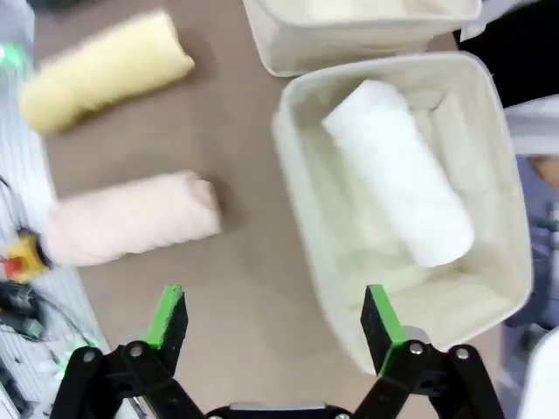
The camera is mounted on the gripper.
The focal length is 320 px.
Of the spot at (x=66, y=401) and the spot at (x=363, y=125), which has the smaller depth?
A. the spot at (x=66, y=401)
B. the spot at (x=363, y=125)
A
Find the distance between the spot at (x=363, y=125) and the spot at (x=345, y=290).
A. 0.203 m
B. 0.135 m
A
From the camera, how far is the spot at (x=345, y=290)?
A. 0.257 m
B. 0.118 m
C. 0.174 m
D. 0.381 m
D
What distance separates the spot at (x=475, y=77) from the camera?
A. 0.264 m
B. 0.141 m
A
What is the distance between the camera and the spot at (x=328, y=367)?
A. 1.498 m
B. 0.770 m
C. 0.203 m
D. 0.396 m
D
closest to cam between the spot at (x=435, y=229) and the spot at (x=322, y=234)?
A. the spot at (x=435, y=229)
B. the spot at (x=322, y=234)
B
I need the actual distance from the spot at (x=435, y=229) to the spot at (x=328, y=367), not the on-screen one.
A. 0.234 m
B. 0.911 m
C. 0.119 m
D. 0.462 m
A
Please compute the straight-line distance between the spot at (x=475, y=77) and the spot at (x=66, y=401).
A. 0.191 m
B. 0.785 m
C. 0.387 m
C
